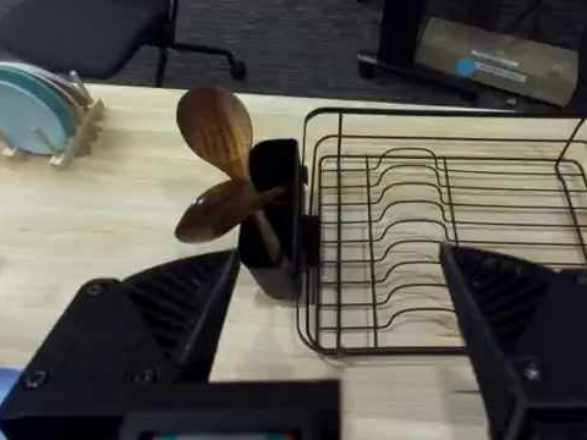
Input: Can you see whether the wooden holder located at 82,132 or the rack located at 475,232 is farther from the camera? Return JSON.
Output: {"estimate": "wooden holder"}
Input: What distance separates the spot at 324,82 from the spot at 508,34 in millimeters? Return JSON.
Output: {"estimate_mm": 802}
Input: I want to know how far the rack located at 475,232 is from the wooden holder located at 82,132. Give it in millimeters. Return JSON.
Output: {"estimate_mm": 551}
